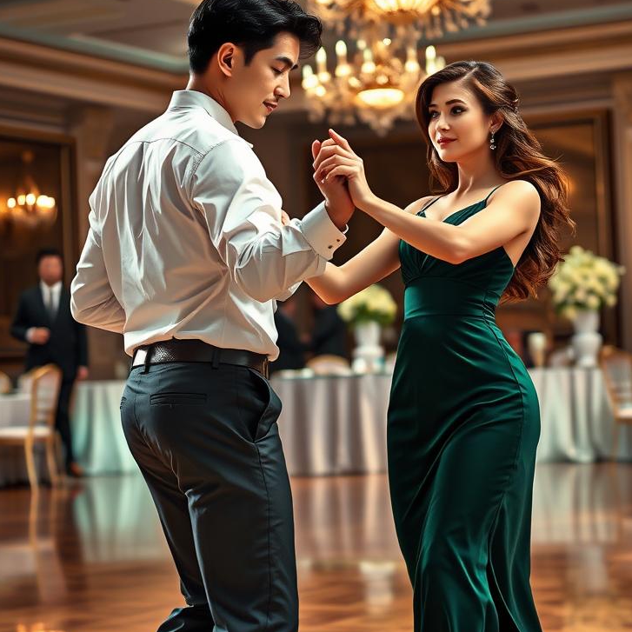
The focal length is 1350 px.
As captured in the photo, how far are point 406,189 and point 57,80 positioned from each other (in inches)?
155

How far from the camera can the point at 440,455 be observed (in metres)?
2.56

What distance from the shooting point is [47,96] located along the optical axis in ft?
44.7

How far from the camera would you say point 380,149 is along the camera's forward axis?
15006 mm

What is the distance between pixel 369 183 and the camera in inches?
583

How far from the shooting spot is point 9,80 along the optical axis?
1266 cm

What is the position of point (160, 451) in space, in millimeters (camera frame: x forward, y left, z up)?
(2180, 250, -218)

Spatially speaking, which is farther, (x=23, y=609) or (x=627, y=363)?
(x=627, y=363)

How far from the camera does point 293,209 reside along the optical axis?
15.4 metres

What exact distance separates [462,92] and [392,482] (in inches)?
30.9

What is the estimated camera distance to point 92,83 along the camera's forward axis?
1369 cm

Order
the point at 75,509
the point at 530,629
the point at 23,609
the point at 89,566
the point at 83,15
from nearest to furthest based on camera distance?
the point at 530,629 → the point at 23,609 → the point at 89,566 → the point at 75,509 → the point at 83,15

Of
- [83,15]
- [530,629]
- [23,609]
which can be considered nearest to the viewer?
[530,629]

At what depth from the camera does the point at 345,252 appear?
1532cm

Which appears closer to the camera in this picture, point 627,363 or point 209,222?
point 209,222

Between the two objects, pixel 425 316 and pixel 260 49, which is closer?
pixel 260 49

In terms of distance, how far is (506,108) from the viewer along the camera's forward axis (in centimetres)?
273

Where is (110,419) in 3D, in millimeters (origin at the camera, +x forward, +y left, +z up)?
(11108, 1676, -845)

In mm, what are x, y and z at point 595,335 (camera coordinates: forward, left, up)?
(10567, -2202, -158)

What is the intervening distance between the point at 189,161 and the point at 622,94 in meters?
11.8

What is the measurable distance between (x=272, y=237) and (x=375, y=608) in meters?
2.92

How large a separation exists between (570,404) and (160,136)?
8.71 metres

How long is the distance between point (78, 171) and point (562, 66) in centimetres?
505
